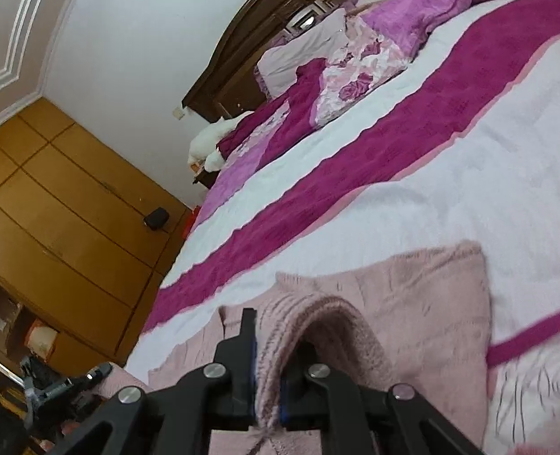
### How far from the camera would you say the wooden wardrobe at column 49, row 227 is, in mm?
about 1473 mm

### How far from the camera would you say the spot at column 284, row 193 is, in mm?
about 532 mm

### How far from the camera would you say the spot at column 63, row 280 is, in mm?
about 1416 mm

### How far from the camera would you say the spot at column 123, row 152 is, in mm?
about 2217 mm

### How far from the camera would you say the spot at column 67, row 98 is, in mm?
about 1800 mm

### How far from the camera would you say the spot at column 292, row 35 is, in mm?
about 1338 mm

